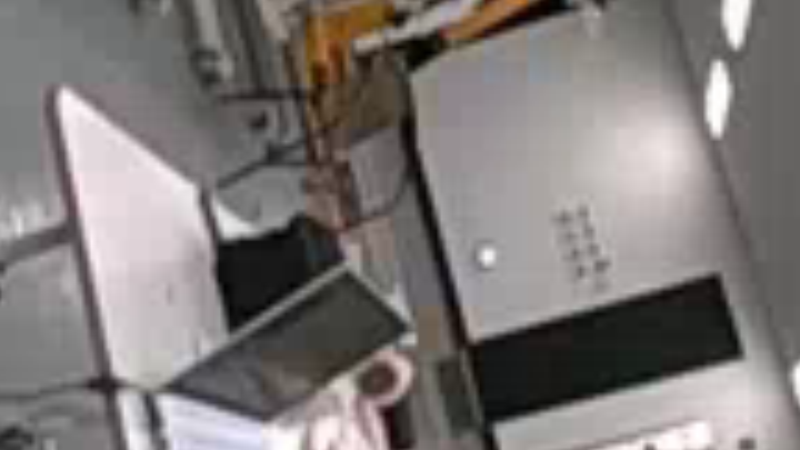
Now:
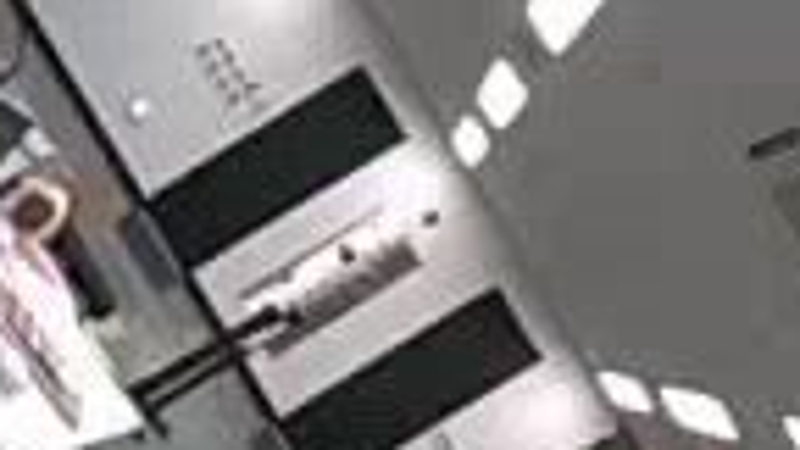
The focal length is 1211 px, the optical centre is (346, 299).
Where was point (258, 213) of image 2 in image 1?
[573, 388]
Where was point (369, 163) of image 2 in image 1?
[698, 371]
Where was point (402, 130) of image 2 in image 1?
[742, 348]
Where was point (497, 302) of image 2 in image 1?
out of view
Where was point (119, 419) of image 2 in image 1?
out of view
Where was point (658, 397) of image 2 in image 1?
out of view
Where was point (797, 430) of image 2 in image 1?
out of view
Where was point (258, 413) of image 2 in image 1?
out of view
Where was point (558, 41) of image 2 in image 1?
out of view
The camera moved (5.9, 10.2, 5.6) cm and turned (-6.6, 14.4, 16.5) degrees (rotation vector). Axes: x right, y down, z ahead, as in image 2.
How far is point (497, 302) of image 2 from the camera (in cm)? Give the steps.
Same point in image 1: out of view, so can't triangulate
Estimated depth ≈ 957.5 cm
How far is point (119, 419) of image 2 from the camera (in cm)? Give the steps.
Same point in image 1: out of view, so can't triangulate
Estimated depth ≈ 201.9 cm
